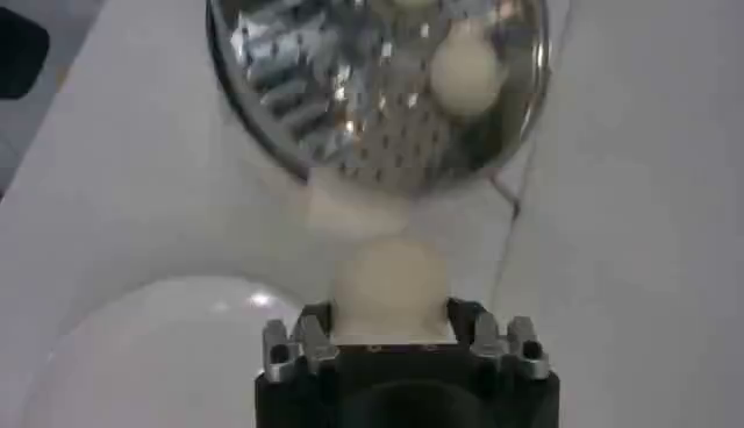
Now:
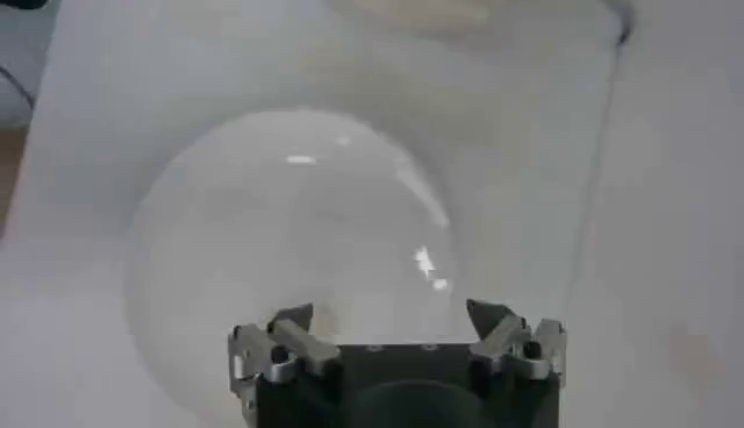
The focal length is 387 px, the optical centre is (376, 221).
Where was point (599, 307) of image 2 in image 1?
out of view
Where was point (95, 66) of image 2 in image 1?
[23, 228]
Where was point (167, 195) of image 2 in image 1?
[66, 346]
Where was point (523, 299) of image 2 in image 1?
out of view
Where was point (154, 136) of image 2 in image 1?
[66, 289]
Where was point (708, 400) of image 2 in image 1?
out of view
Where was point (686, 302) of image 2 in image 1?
out of view
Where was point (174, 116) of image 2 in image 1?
[89, 272]
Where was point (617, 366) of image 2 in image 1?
out of view
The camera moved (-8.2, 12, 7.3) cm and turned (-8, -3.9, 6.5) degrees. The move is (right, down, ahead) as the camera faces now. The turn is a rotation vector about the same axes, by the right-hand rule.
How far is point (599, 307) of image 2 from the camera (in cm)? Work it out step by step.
In image 1: out of view, so can't triangulate
Estimated depth ≈ 43.9 cm
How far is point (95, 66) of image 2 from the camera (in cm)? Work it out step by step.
In image 1: (23, 228)
Lens distortion: small
Without the rotation = (23, 228) rotated by (8, 3.9, -6.5) degrees = (68, 211)
Shift in y = 211 - 66 = 145 px
Pixels from centre = 211 - 221 = -10 px
Depth = (focal length × move down - pixels from centre × move ahead) / shift = (387 × 12 - (-10) × 7.3) / 145 = (4644 - (-73)) / 145 = 4717 / 145 = 32.5 cm
